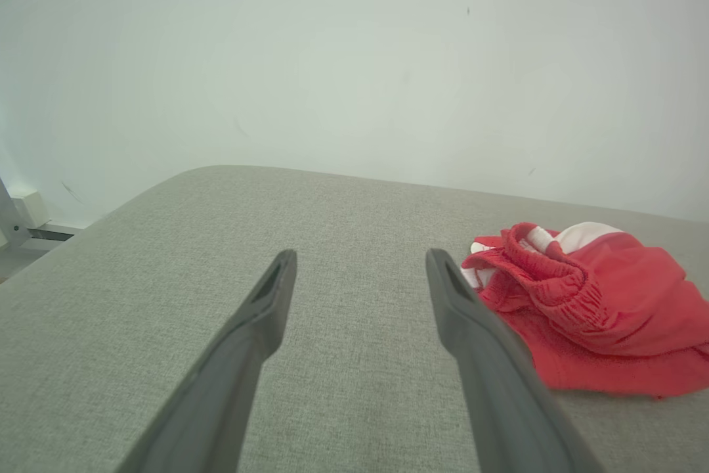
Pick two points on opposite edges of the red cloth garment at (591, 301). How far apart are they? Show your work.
True size ≈ 14.7 cm
Opposite edges: (518, 224), (679, 395)
Apparent size = √((679 - 518)² + (395 - 224)²) = 235 px
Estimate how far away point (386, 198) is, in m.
0.41
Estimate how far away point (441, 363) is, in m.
0.21
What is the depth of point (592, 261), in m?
0.24
